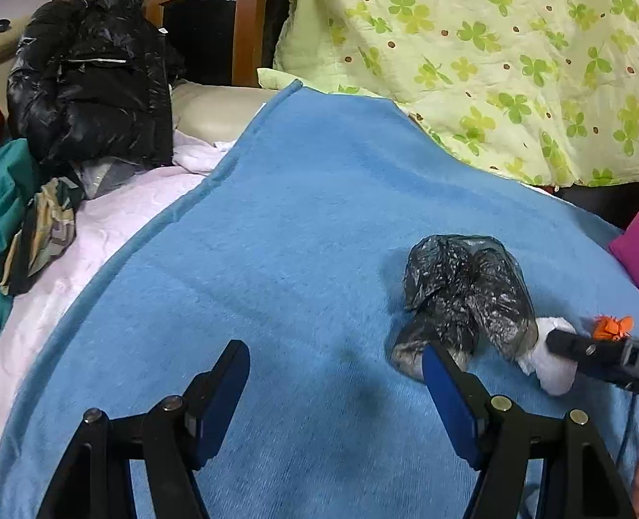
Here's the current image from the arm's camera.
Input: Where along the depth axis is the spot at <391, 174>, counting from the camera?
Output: Roughly 38.7 centimetres.
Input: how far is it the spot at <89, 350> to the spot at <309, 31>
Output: Roughly 89.0 centimetres.
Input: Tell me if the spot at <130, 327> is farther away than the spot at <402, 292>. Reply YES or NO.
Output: NO.
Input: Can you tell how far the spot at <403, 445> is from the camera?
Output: Roughly 14.2 centimetres.
